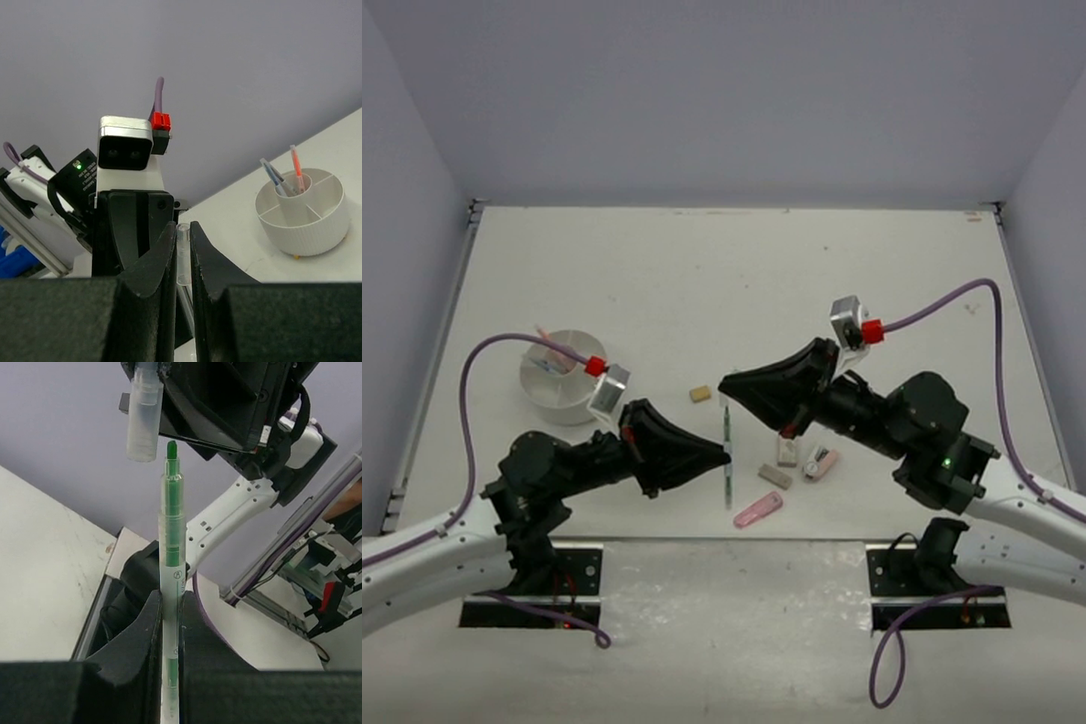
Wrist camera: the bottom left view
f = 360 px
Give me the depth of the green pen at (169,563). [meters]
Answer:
About 0.122 meters.
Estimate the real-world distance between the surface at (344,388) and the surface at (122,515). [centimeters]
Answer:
About 50.2 centimeters.
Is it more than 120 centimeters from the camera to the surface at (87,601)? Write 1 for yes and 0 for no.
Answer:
0
